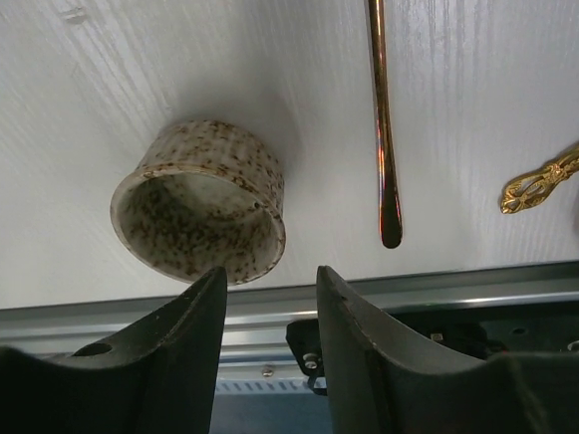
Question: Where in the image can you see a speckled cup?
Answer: (x=201, y=206)

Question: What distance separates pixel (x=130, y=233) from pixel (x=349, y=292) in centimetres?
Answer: 10.1 centimeters.

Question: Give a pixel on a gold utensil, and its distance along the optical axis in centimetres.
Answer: (x=382, y=123), 16.0 centimeters

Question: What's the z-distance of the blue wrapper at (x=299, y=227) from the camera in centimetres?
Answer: Blue wrapper not visible.

